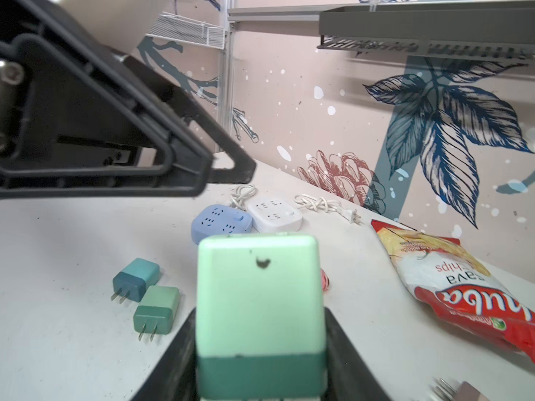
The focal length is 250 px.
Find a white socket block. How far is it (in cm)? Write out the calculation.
Position in the image: (275, 215)
Opposite edges: (249, 213), (301, 213)
Apparent span = 301 − 249 = 52 px
True span ≈ 10.7 cm
Distance from the camera = focal length × true span ÷ apparent span = 250 × 10.7 ÷ 52 = 51.4 cm
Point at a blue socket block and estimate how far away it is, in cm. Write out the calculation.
Position in the image: (219, 220)
Opposite edges: (191, 228), (249, 214)
Apparent span = √((249 − 191)² + (228 − 214)²) = 60 px
True span ≈ 11.2 cm
Distance from the camera = focal length × true span ÷ apparent span = 250 × 11.2 ÷ 60 = 46.7 cm
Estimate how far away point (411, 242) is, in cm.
43.3
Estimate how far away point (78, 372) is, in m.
0.25
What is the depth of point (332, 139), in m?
0.69
